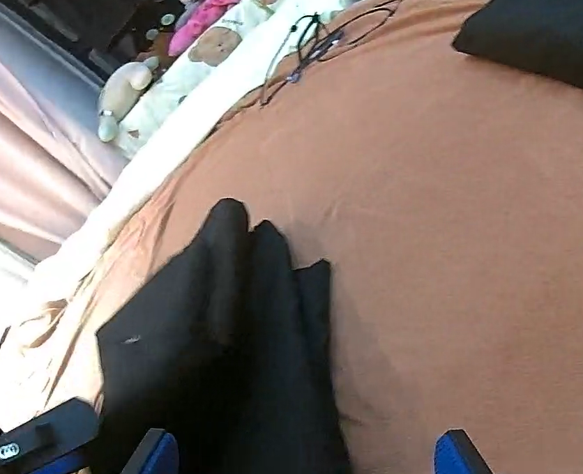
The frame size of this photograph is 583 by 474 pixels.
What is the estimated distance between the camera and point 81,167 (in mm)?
1522

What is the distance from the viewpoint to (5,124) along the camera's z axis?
4.589 ft

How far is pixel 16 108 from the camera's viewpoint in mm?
1366

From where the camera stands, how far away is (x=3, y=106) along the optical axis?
134.6cm

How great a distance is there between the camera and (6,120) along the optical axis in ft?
4.573

